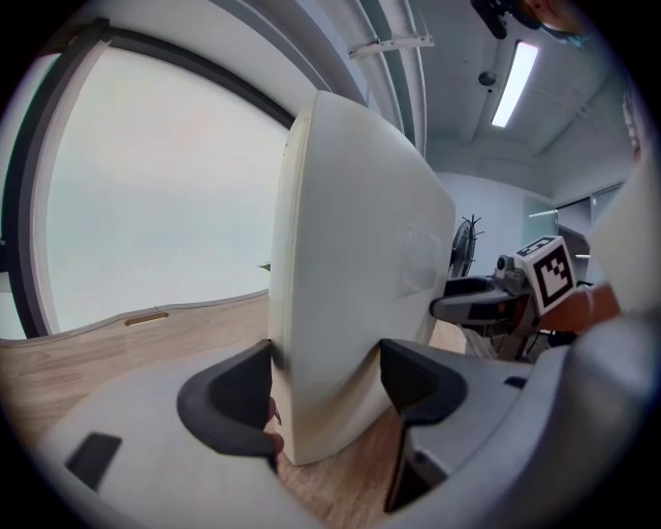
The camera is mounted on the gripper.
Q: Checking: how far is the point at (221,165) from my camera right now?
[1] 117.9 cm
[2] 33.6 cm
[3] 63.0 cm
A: [3]
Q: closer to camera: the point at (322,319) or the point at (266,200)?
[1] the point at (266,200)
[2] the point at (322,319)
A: [2]
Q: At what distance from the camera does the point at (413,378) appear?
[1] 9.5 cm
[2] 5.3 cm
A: [2]
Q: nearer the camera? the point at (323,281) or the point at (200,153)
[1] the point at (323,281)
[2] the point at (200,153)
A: [1]
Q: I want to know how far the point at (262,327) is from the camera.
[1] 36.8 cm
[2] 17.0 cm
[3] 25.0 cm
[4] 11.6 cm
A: [1]
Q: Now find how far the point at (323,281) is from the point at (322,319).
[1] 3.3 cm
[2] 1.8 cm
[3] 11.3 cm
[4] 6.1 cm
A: [2]
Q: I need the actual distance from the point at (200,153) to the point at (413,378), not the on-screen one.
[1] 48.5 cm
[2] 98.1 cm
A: [2]
